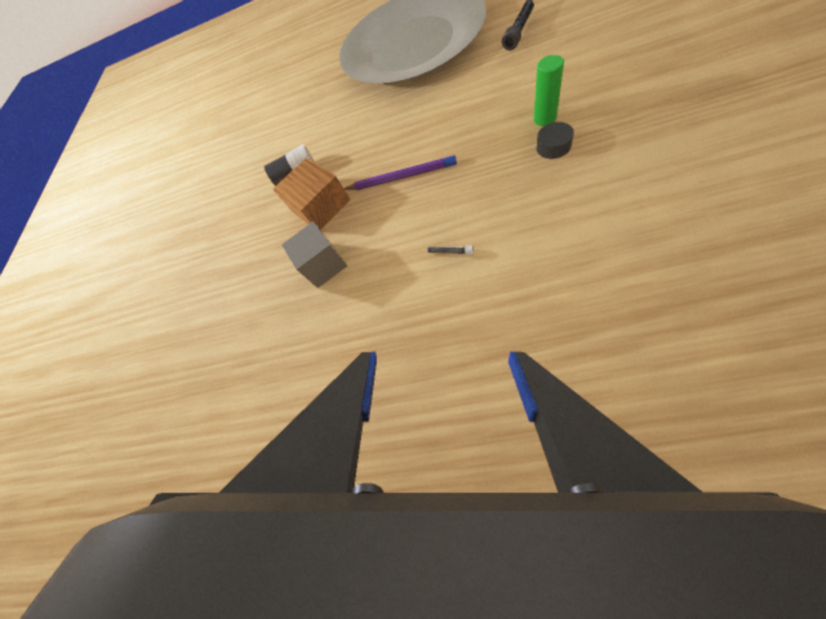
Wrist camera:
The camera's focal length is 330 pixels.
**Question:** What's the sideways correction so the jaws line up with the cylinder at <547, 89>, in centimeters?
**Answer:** 10.4 cm right, roughly.

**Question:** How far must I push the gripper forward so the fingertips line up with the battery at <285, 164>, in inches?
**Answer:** About 11.7 in.

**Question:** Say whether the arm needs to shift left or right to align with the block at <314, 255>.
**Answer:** From what I can see, left.

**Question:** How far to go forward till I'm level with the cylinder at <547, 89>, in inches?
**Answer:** The cylinder at <547, 89> is 9.9 in ahead.

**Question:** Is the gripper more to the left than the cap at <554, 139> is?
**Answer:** yes

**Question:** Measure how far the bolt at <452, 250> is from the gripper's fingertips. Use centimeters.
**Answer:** The bolt at <452, 250> is 17.9 cm away.

